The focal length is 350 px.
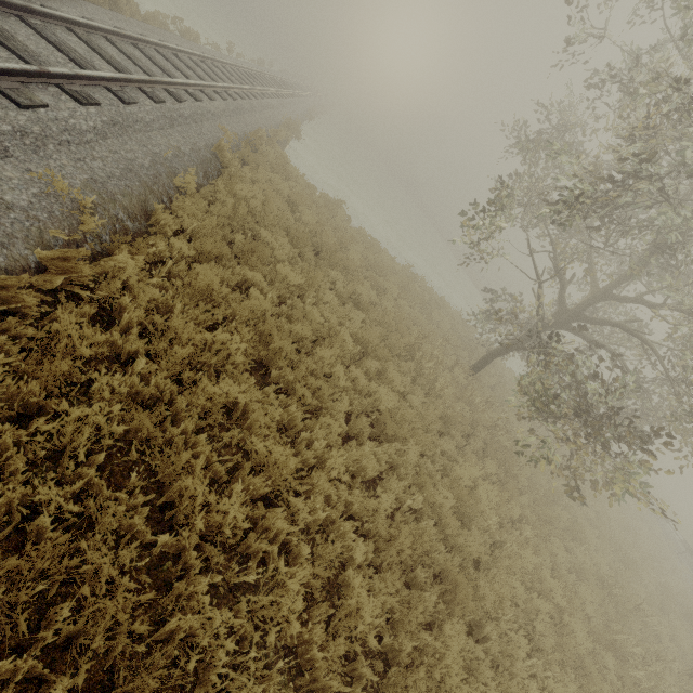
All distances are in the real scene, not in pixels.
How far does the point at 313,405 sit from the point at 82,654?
4.01 m

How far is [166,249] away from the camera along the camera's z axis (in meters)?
5.70

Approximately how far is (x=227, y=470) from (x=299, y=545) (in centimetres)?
126

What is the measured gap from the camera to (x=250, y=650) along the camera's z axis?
3.14 meters

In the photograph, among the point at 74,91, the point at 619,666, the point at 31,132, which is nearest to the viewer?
the point at 31,132

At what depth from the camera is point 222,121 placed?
37.9ft

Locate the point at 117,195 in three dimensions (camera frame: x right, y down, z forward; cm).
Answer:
(-358, -236, 542)

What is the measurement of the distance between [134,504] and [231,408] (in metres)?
1.85

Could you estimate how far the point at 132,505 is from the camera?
10.7 ft

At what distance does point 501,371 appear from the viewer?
59.0 ft

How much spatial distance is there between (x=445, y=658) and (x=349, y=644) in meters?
1.38

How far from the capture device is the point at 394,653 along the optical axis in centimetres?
420

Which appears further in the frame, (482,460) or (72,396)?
(482,460)

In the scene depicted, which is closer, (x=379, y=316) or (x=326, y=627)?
(x=326, y=627)

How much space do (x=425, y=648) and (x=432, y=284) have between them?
2152 centimetres

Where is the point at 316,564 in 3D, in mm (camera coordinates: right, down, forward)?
(-330, 2418, 3840)

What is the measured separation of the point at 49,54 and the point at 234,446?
7.88 metres

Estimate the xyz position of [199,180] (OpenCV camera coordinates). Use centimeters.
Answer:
(-348, -394, 822)

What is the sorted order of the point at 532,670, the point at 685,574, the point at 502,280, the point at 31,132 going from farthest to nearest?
1. the point at 502,280
2. the point at 685,574
3. the point at 532,670
4. the point at 31,132

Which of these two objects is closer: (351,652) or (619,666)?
(351,652)

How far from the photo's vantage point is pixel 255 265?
286 inches

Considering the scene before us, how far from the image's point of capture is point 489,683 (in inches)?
179

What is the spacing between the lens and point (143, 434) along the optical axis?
3695mm
